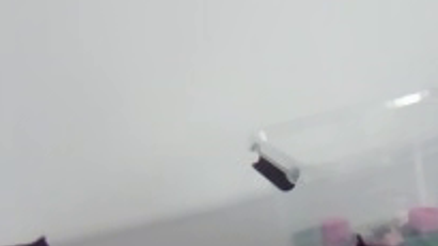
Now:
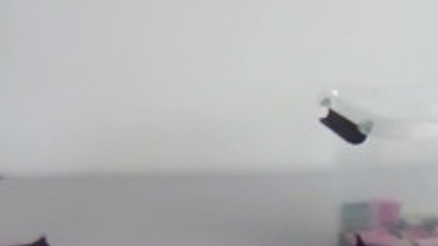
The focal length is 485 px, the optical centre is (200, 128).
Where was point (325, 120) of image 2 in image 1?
[257, 166]
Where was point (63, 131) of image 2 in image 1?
[20, 210]
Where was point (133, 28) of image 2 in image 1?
[64, 100]
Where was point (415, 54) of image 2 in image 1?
[338, 63]
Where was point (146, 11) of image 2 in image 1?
[73, 81]
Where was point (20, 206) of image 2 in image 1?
out of view
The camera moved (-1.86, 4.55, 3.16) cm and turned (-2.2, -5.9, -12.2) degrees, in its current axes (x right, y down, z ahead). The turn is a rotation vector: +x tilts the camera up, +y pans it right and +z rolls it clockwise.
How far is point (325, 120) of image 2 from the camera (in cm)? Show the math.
Match in image 1: (257, 166)
Lens distortion: small
Without the rotation = (257, 166) rotated by (2.2, 5.9, 12.2) degrees = (300, 165)
Parallax in y = 165 - 120 = 45 px
Pixels from centre = 165 - 128 = 37 px
Depth = (focal length * move down - pixels from centre * move ahead) / parallax = (485 * 4.55 - 37 * 3.16) / 45 = (2206.75 - 116.92) / 45 = 2089.83 / 45 = 46.4 cm
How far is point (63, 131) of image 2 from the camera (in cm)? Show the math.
Match in image 1: (20, 210)
Lens distortion: too large to triangulate
Estimated depth ≈ 79.5 cm
